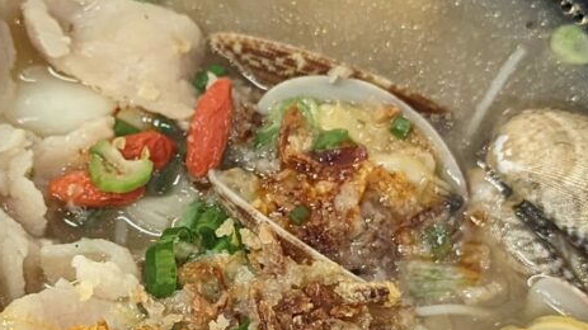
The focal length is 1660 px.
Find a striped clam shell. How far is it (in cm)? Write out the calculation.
Pixel: (302, 64)
Endpoints: (210, 41), (446, 105)
Apparent size = sqrt((446 - 210)**2 + (105 - 41)**2) = 245 px
Actual size ~ 4.0 cm
Depth = focal length * actual size / apparent size = 1660 * 4.0 / 245 = 27.1 cm
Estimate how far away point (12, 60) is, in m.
0.28
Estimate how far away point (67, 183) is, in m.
0.27
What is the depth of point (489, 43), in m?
0.28
